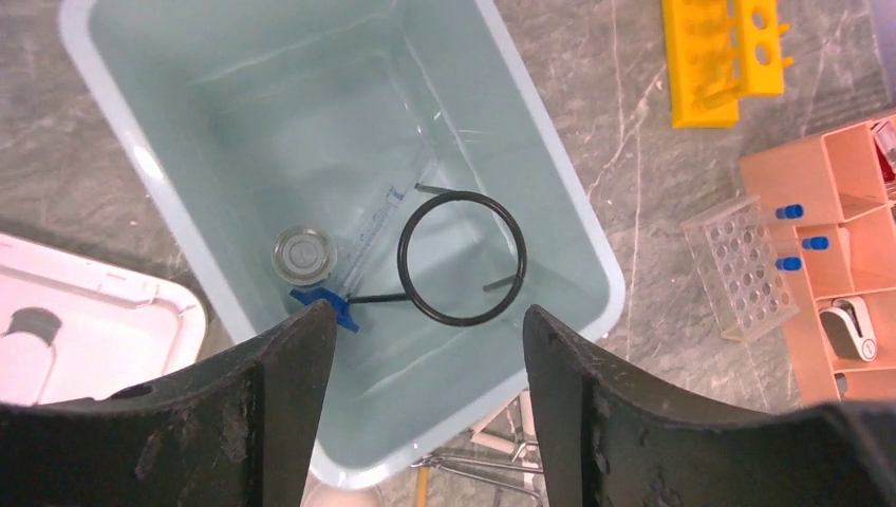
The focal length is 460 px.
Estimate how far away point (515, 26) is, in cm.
43.2
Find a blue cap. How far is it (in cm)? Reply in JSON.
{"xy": [788, 263], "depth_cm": 40.4}
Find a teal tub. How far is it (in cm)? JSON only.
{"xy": [278, 100], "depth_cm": 36.8}
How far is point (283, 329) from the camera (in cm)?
11.4
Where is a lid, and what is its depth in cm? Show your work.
Position in the image: (306, 245)
Edge pixels: (273, 256), (336, 256)
Size in the image = 336 - 273 = 63 px
Real size ≈ 3.9 cm
Depth = focal length · real size / size in the image = 460 · 3.9 / 63 = 28.5 cm
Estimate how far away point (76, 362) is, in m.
0.33
